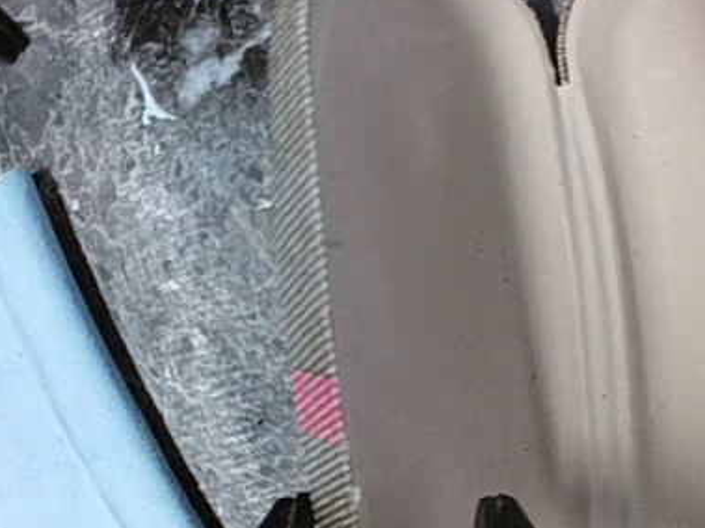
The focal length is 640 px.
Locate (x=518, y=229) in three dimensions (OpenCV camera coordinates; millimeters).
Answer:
(30, -6, 114)

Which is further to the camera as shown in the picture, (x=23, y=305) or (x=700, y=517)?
(x=23, y=305)

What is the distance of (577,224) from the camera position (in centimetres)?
11.5

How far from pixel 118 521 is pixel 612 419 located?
4.66 inches

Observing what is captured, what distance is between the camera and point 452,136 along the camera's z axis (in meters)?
0.11

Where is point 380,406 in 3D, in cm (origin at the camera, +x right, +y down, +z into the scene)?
(0.4, 2.0, 8.6)

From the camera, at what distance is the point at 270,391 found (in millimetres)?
137

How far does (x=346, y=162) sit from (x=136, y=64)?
0.255 ft

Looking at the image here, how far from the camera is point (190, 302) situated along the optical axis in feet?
0.45

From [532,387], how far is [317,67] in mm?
72

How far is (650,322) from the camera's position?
114 millimetres

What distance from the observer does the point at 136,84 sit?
13.7 centimetres

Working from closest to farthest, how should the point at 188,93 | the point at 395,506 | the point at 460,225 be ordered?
the point at 395,506 → the point at 460,225 → the point at 188,93

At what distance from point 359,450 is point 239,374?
62 millimetres

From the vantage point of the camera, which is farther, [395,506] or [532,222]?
[532,222]

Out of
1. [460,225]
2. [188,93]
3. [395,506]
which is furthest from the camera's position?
[188,93]

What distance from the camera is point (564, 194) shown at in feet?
0.38

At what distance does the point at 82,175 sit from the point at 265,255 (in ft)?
0.16

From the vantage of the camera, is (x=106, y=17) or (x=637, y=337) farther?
(x=106, y=17)

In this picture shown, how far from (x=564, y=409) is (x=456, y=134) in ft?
0.19

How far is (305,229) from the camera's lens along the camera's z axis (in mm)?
79

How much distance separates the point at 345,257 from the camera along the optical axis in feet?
0.27

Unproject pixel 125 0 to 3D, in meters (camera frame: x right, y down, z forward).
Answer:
(-0.055, -0.061, 0.136)
